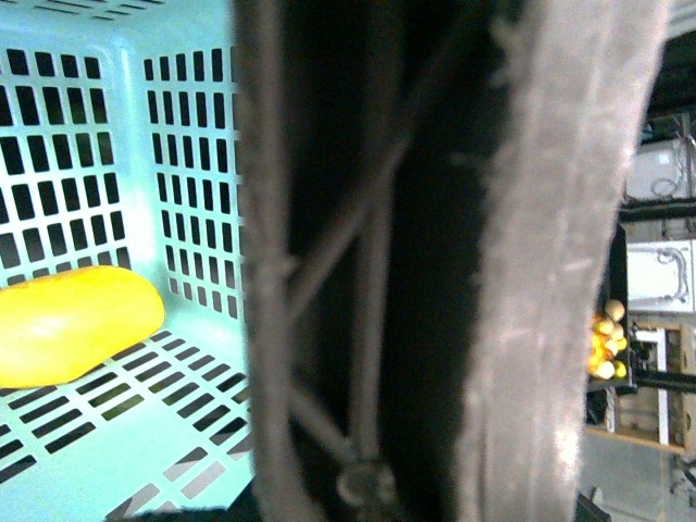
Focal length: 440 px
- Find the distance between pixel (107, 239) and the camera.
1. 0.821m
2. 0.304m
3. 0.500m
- 2.
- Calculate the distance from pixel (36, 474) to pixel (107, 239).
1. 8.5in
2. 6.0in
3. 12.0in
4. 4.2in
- 2.
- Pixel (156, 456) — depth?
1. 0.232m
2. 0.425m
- 1.
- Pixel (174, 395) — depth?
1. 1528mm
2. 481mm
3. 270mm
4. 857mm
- 3.
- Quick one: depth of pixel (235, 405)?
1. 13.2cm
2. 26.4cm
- 2.
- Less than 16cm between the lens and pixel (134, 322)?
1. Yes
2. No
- 2.
